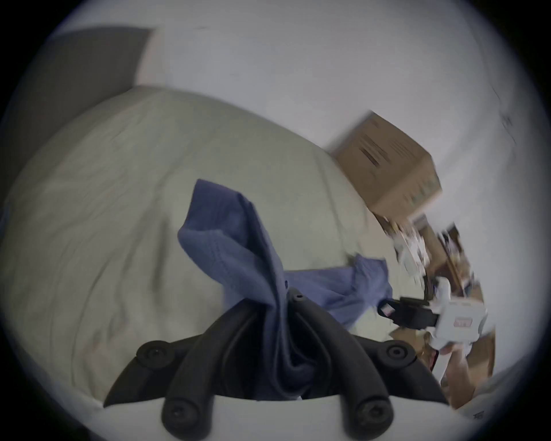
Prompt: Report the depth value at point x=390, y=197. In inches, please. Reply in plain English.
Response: From the viewpoint of this photo, point x=390, y=197 is 30.2 in away.

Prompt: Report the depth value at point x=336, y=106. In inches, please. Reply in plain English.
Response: From the viewpoint of this photo, point x=336, y=106 is 33.9 in away.

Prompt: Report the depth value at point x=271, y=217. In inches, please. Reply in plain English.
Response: From the viewpoint of this photo, point x=271, y=217 is 15.4 in away.

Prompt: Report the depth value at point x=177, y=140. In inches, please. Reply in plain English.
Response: From the viewpoint of this photo, point x=177, y=140 is 15.5 in away.

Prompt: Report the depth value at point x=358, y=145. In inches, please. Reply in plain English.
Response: From the viewpoint of this photo, point x=358, y=145 is 38.1 in away.

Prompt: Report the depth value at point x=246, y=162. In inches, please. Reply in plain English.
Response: From the viewpoint of this photo, point x=246, y=162 is 19.3 in away.

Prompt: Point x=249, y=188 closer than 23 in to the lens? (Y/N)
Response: Y

